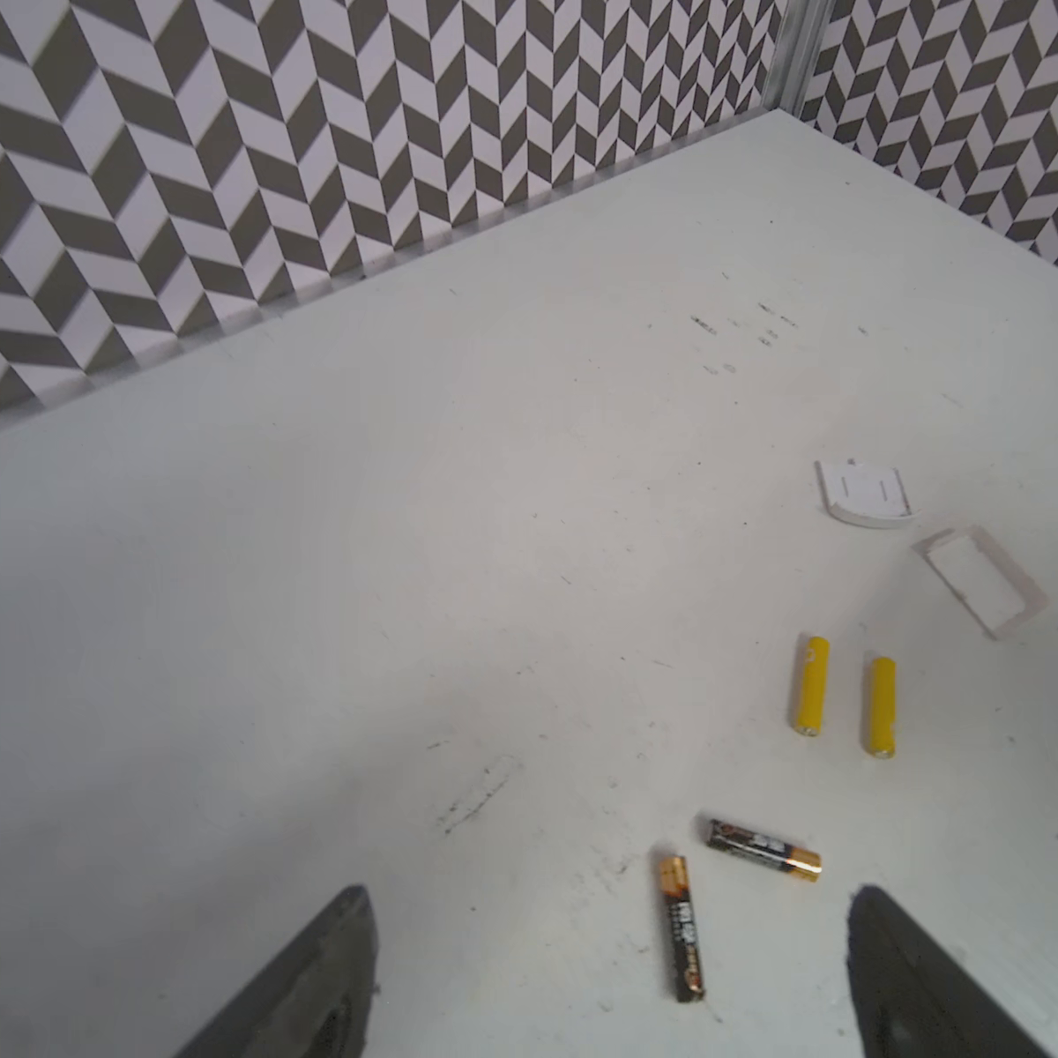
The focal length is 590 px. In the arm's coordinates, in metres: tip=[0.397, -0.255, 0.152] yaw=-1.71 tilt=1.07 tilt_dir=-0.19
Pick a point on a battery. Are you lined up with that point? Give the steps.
Battery: pixel (745, 843)
Going straight down, the gripper lands at: (563, 978)
Offset right in the image ≈ 0.069 m
Offset up in the image ≈ 0.042 m
Image right, in the arm's axes = (cos(yaw), sin(yaw)) = (cos(-1.71), sin(-1.71)) = (-0.139, -0.990)
Image up, in the arm's axes = (-sin(yaw), cos(yaw)) = (0.990, -0.139)
Move = offset right × image right + offset up × image up = 0.069 × (-0.139, -0.990) + 0.042 × (0.990, -0.139) = (0.032, -0.074) m
New position = tip + move = (0.397, -0.255) + (0.032, -0.074) = (0.429, -0.329) m
Distance to move = √(0.032² + (-0.074)²) = 0.081 m
Lined up (within 0.02 m)? 0.081 ≥ 0.02, so no
